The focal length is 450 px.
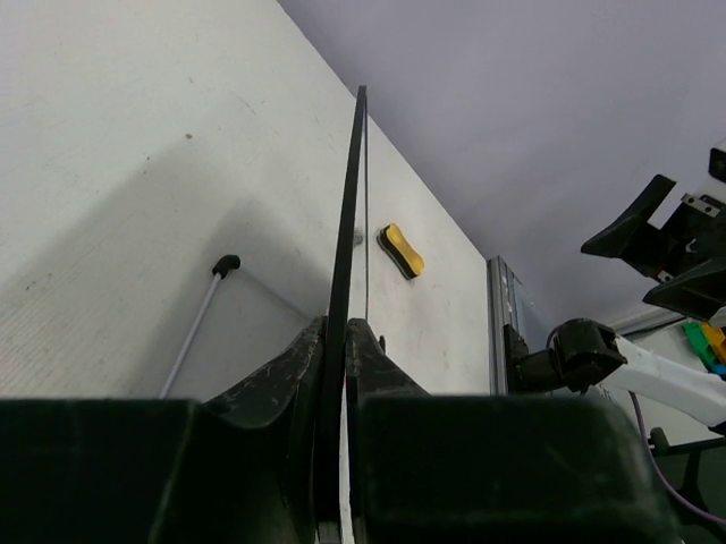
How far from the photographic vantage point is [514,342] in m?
0.74

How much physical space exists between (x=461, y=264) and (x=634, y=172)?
0.34m

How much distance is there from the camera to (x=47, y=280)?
24.3 cm

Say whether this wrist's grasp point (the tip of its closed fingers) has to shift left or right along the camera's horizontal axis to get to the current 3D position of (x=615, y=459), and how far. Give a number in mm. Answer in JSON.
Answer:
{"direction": "right", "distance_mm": 24}

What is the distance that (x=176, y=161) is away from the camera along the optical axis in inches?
14.11

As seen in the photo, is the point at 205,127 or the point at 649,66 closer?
the point at 205,127

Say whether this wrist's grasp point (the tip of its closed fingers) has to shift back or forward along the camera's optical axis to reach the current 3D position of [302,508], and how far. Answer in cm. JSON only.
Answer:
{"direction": "back", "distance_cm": 7.1}

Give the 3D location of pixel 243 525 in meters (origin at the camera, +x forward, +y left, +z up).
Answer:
(0.054, 0.014, -0.030)

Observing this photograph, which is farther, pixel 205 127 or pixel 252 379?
pixel 205 127

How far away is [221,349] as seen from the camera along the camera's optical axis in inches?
12.19

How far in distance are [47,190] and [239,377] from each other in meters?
0.17

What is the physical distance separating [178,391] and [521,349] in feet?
2.02

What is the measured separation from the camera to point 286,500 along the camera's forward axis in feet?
0.21

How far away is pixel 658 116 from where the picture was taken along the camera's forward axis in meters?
0.69

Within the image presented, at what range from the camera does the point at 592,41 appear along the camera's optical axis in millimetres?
652

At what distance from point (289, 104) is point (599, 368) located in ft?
1.78

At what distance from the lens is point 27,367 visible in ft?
0.72

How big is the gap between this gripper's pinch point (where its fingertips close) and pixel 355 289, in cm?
32.1

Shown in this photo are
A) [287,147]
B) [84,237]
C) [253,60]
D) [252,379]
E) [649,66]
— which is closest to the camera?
[252,379]

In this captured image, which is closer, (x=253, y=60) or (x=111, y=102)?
(x=111, y=102)

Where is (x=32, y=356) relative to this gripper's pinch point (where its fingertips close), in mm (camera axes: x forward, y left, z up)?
(72, 157, -24)

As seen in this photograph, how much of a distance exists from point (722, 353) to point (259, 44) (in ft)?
9.87

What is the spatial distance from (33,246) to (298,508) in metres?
0.25

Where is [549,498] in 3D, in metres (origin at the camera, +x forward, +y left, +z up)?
(0.030, -0.013, -0.015)

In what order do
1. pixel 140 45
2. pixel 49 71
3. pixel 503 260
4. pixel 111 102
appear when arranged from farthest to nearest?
pixel 503 260 > pixel 140 45 > pixel 111 102 > pixel 49 71

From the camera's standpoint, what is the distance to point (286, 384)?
0.287ft

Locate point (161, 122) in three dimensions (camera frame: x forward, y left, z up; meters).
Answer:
(0.366, 0.159, 0.127)
